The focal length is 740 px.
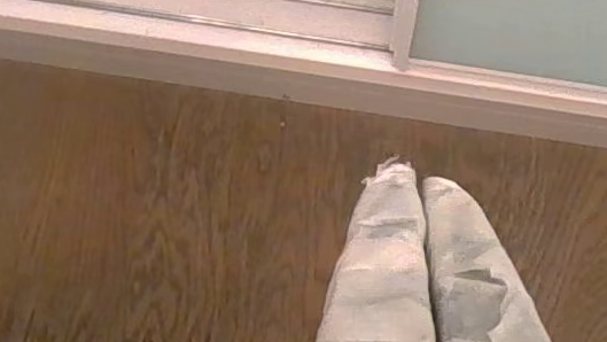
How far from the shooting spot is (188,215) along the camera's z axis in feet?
2.42

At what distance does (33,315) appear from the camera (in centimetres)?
69.9

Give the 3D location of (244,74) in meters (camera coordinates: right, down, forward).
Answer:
(-0.058, -0.096, 0.765)

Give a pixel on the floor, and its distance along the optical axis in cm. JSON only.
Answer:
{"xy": [68, 313], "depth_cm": 69.9}

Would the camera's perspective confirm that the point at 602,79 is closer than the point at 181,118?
Yes

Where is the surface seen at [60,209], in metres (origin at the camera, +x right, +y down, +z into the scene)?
(-0.239, 0.040, 0.741)

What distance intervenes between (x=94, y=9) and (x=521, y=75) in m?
0.42

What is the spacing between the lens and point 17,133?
775mm

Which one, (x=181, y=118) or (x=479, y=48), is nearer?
(x=479, y=48)

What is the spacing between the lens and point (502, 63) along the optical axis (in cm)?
68.2

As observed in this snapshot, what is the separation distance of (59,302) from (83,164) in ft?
0.47

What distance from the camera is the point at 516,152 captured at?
0.76m

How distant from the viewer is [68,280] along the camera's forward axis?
0.71 meters

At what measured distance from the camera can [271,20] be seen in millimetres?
742

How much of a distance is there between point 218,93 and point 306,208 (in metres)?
0.16

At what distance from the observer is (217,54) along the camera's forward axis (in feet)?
2.44

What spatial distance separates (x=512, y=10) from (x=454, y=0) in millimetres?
49

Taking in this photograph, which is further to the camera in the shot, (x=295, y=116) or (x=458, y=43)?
(x=295, y=116)
